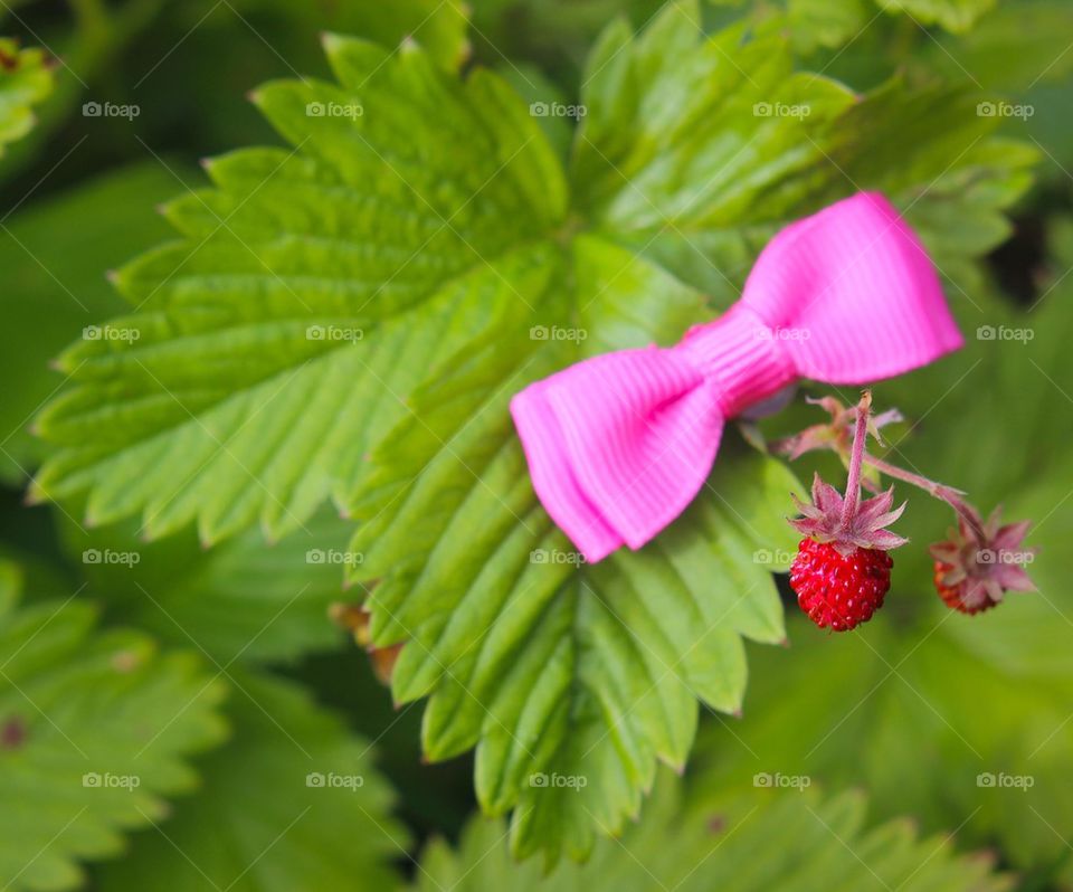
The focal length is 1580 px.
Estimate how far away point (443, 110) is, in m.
0.17
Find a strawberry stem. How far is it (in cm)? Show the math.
Pixel: (856, 462)
Opposite edges: (846, 529), (866, 390)
Span in pixels = √((866 - 846)² + (529 - 390)²) = 140 px
Physical span ≈ 1.2 cm
Distance = focal length × physical span / span in pixels = 1580 × 1.2 / 140 = 13.5 cm
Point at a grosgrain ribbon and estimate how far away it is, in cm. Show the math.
Pixel: (729, 367)
Opposite edges: (538, 494), (923, 249)
Span in pixels = √((923 - 538)² + (494 - 249)²) = 456 px
Physical span ≈ 4.3 cm
Distance = focal length × physical span / span in pixels = 1580 × 4.3 / 456 = 14.9 cm
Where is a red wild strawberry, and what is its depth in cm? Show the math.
Pixel: (844, 547)
Opposite edges: (833, 629), (866, 392)
Span in pixels = √((866 - 833)² + (629 - 392)²) = 239 px
Physical span ≈ 2.1 cm
Distance = focal length × physical span / span in pixels = 1580 × 2.1 / 239 = 13.9 cm
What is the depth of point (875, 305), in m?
0.15
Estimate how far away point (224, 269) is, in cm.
16.6
